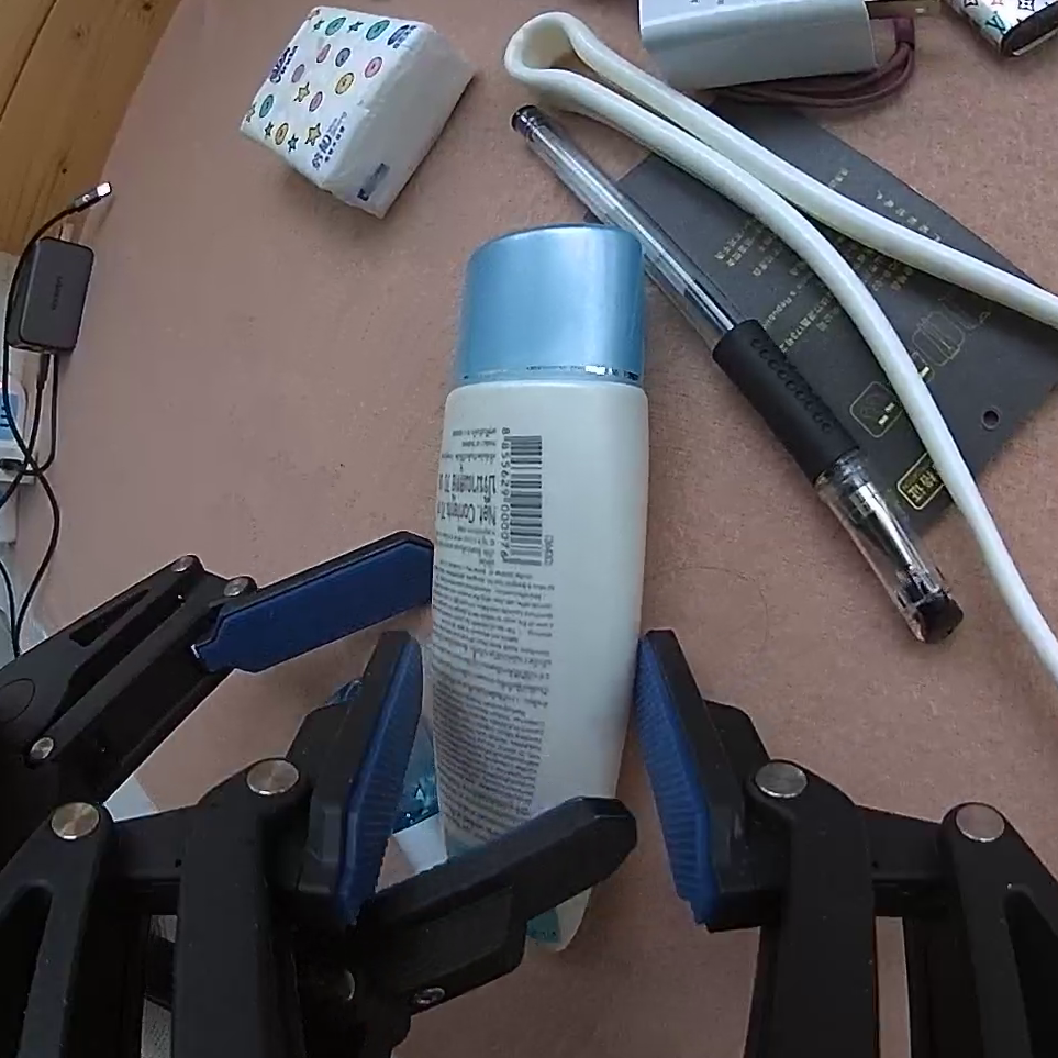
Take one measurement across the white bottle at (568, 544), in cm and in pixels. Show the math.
Real span ≈ 3.9 cm
Edges: (435, 536), (644, 549)
Span in the image = √((644 - 435)² + (549 - 536)²) = 209 px
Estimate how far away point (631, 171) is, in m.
0.141
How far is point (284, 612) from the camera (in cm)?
14.2
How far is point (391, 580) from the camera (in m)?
0.151
